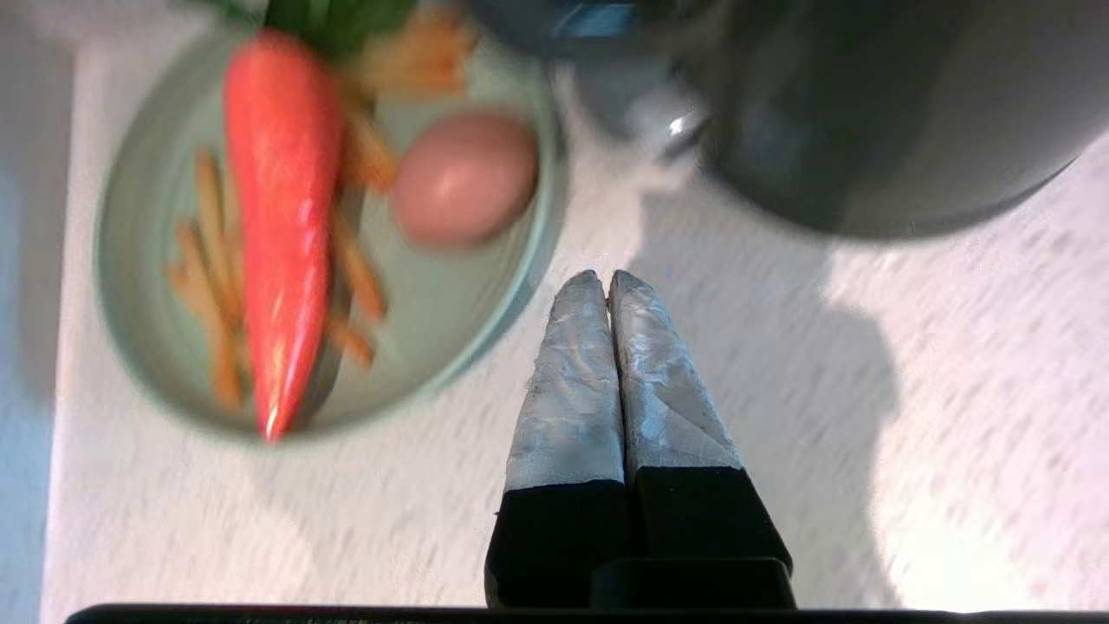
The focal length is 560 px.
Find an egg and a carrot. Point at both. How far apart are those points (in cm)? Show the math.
Egg: pixel (464, 178), depth ≈ 19.8 cm
Carrot: pixel (281, 225), depth ≈ 21.0 cm
Difference across the image ≈ 7.2 cm
Depth difference = 21.0 − 19.8 = 1.2 cm
Straight-line distance = √(difference across the image² + depth difference²) = √(7.2² + 1.2²) = 7.3 cm
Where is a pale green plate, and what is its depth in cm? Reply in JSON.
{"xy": [146, 346], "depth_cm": 24.3}
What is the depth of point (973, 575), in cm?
15.9
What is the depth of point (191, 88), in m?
0.27
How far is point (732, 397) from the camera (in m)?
0.18
